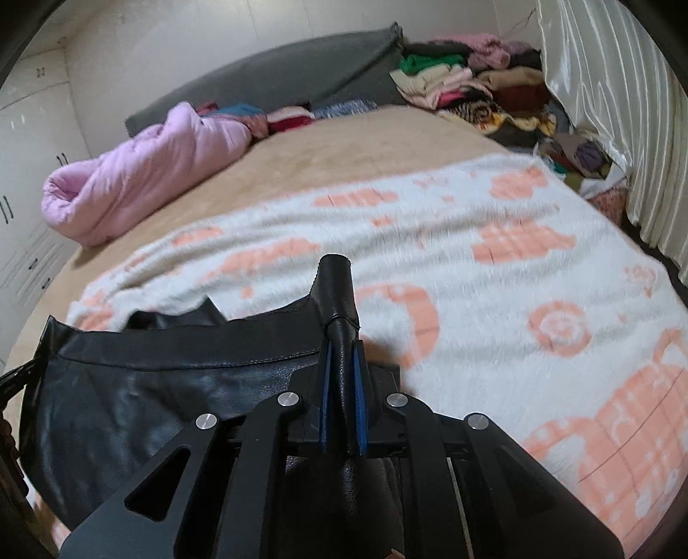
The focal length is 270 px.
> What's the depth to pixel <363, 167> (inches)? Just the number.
20.6
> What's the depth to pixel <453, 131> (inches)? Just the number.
26.6
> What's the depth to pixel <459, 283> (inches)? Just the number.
8.9
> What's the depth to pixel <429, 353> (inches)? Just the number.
7.3
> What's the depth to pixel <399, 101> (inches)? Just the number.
55.1
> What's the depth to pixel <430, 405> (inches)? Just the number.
6.2
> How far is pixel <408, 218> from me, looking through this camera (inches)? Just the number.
12.3
